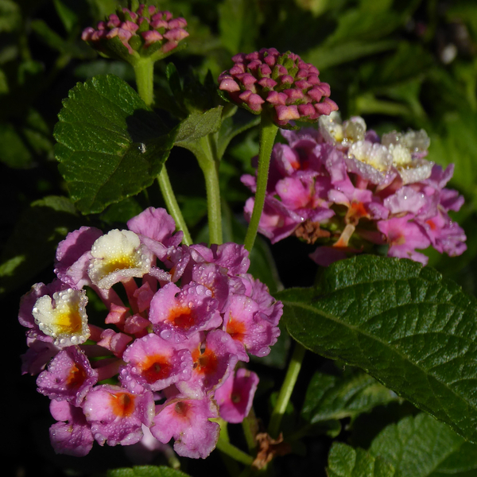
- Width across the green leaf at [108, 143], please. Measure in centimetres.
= 1.9
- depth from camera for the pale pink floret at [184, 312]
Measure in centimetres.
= 11.5
